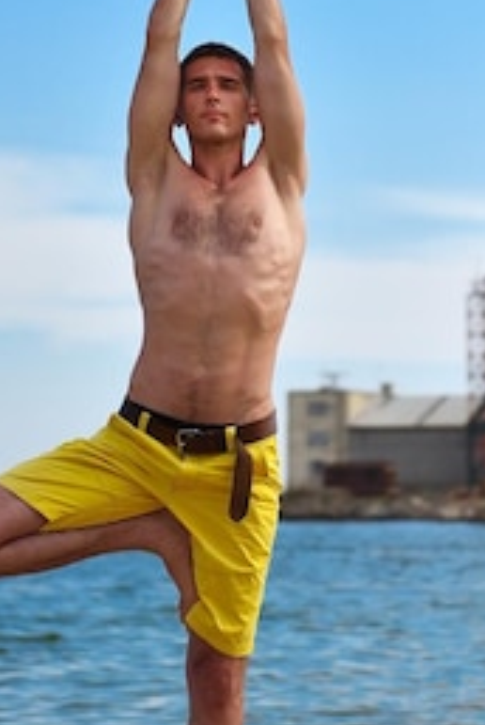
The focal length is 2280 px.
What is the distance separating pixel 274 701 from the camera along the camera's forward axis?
1478cm

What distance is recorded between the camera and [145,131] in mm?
5685

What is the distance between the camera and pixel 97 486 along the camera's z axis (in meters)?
5.59

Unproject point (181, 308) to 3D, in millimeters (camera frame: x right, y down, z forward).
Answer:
(-149, -132, 5632)

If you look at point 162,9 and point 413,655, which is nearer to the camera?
point 162,9

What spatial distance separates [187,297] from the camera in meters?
5.62

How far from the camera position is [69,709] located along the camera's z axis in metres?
14.5

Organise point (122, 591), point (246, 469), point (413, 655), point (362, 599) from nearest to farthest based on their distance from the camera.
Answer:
point (246, 469) < point (413, 655) < point (362, 599) < point (122, 591)

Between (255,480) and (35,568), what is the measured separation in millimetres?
573

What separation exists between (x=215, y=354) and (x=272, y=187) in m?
0.46

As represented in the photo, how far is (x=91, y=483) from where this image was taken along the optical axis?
220 inches

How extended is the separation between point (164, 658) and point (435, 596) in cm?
1348

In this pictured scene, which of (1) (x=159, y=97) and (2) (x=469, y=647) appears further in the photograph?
(2) (x=469, y=647)

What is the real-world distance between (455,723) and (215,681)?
25.5ft

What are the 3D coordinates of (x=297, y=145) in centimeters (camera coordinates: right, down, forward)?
(14, -54, 571)

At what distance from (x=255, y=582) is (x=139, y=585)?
37.5 metres

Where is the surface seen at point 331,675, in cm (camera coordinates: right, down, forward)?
(66, 232, 1712)

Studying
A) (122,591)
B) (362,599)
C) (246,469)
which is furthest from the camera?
(122,591)

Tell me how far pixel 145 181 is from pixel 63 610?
983 inches

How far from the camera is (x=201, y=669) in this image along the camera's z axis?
5752mm

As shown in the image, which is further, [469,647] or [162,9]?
[469,647]

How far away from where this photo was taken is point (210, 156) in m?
5.73

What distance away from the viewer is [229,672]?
5724 millimetres
